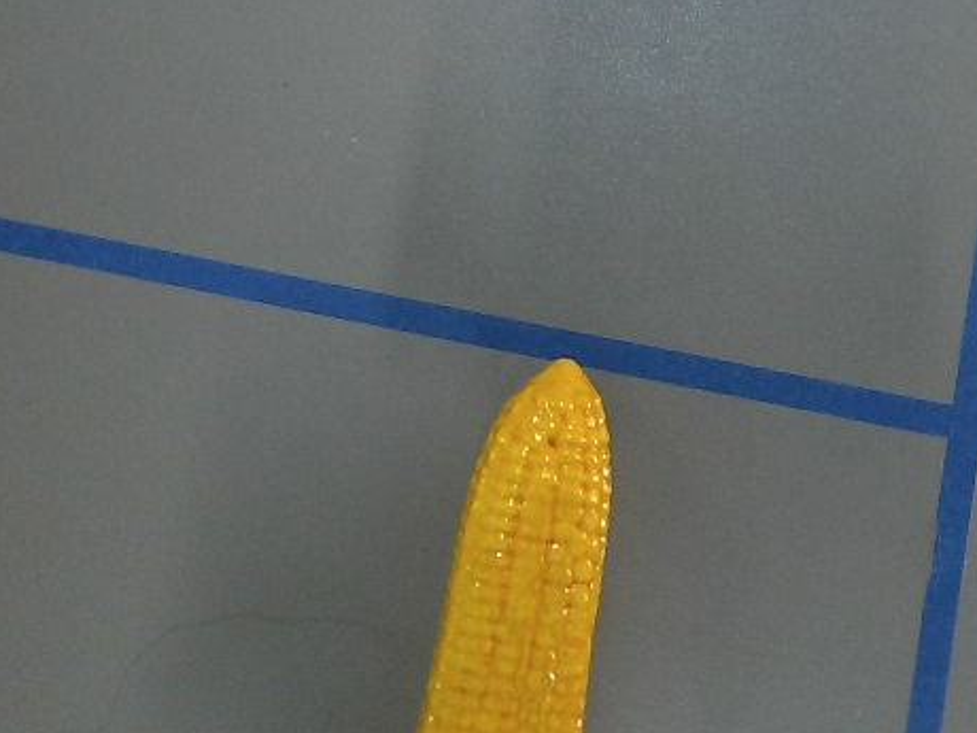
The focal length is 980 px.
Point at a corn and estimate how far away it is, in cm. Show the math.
Location: (510, 663)
Edge pixels: (460, 544), (601, 562)
Apparent size = sqrt((601 - 460)^2 + (562 - 544)^2) = 142 px
Real size ≈ 3.7 cm
Depth = focal length * real size / apparent size = 980 * 3.7 / 142 = 25.5 cm
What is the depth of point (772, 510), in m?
0.290
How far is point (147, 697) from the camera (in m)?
0.279
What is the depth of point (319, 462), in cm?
28.8
